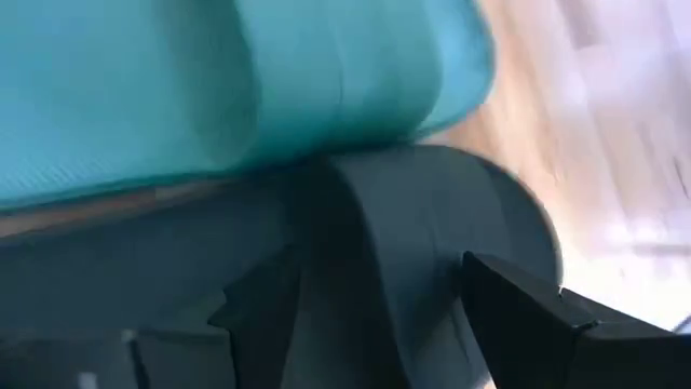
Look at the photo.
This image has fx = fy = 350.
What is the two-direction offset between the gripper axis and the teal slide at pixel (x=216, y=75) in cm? left 5.1; up 5.3
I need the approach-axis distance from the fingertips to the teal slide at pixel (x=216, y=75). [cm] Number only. 2.1
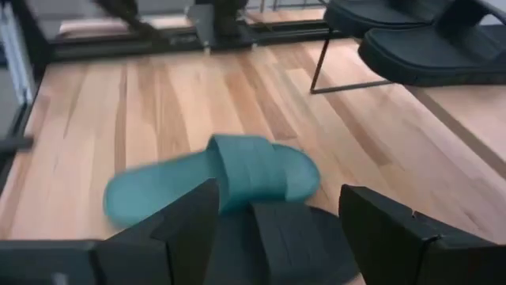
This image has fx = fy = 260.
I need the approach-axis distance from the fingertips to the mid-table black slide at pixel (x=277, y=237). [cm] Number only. 9.8
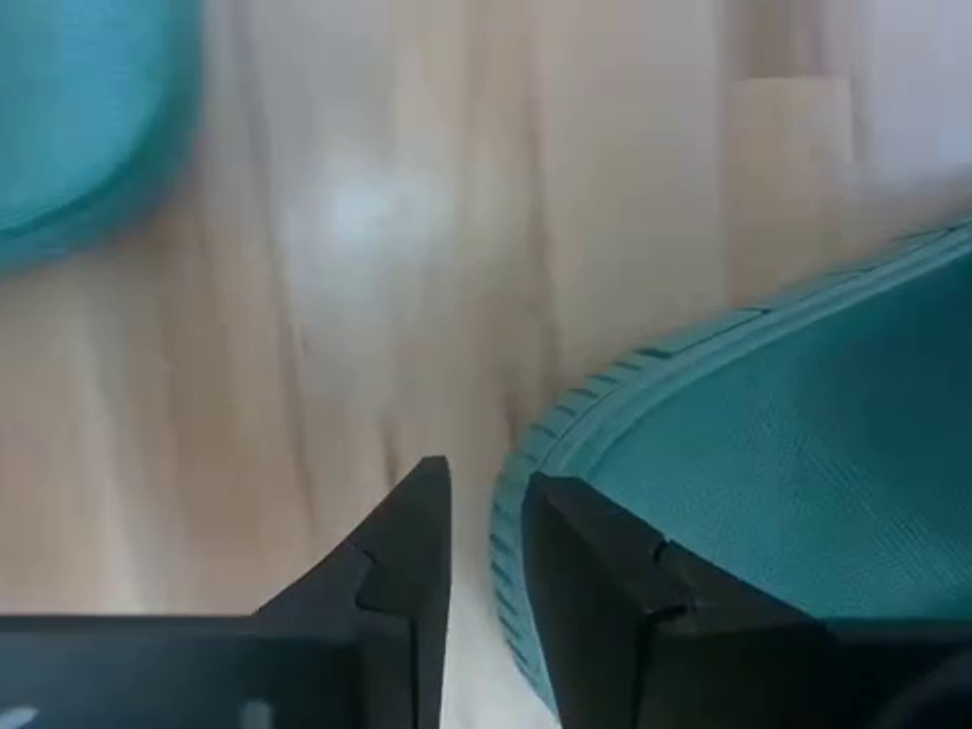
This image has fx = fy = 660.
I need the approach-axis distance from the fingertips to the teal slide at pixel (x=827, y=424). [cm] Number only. 2.9
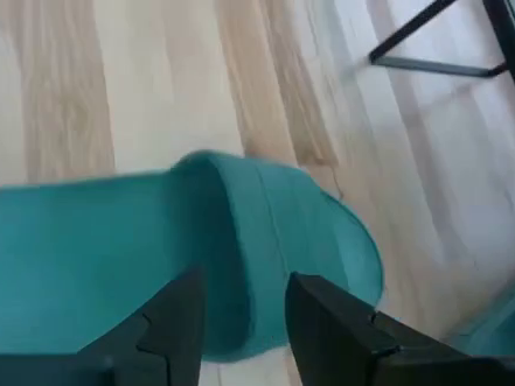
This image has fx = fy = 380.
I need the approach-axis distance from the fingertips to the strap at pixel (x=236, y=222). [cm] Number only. 5.4
